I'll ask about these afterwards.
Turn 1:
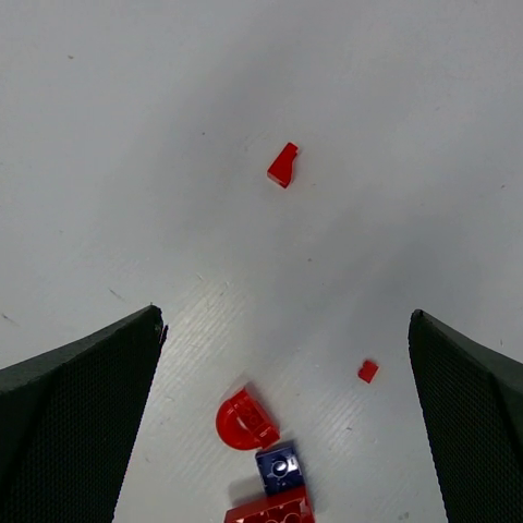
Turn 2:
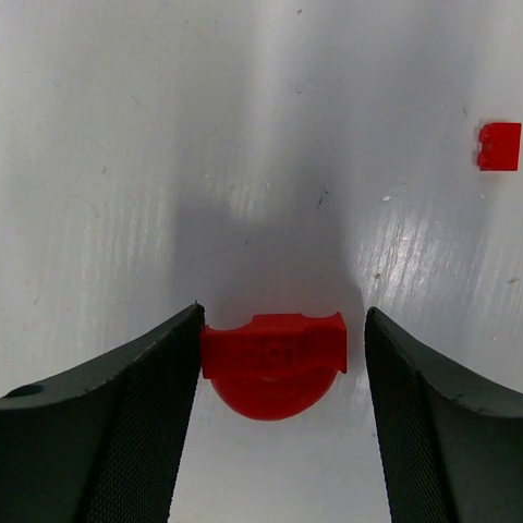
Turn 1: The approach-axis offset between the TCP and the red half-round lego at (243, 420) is 0.03 m.
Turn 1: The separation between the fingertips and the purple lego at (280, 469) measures 0.23 m.
